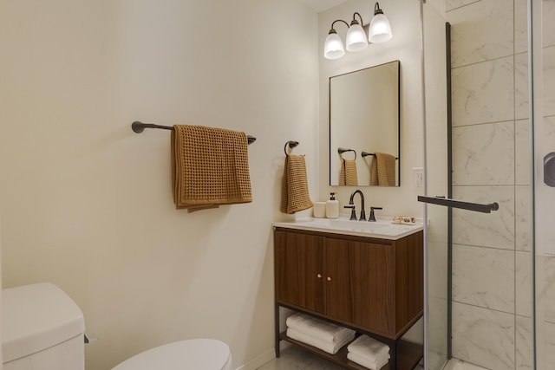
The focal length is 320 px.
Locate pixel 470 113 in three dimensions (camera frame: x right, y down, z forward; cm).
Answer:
(82, -30, 136)

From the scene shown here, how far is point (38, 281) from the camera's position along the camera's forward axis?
1.20 meters

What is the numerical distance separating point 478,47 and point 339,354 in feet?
5.65

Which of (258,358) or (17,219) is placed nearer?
(17,219)

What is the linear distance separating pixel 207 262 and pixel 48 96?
3.45 feet

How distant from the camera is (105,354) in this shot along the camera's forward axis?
4.49 ft

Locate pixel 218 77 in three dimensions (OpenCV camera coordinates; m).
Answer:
(-0.34, -0.61, 1.81)

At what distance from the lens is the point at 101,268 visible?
4.46ft

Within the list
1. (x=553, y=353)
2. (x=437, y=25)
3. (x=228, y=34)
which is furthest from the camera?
(x=228, y=34)

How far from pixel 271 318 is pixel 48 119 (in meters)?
1.68

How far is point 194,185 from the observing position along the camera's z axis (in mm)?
1551

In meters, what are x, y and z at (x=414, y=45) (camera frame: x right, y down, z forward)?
(0.89, -0.91, 2.08)

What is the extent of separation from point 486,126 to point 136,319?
1734 mm

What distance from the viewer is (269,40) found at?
6.94 ft

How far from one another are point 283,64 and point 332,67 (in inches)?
18.4

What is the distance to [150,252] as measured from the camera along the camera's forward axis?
152 centimetres

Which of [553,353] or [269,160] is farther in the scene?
[269,160]

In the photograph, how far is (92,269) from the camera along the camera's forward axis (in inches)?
52.6

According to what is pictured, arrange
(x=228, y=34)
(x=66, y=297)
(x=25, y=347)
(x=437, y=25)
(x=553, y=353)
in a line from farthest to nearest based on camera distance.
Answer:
(x=228, y=34)
(x=437, y=25)
(x=553, y=353)
(x=66, y=297)
(x=25, y=347)

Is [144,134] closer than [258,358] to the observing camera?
Yes

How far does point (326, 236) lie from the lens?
1.87m

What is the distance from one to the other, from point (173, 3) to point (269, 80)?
0.72 m

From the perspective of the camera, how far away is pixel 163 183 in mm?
1574
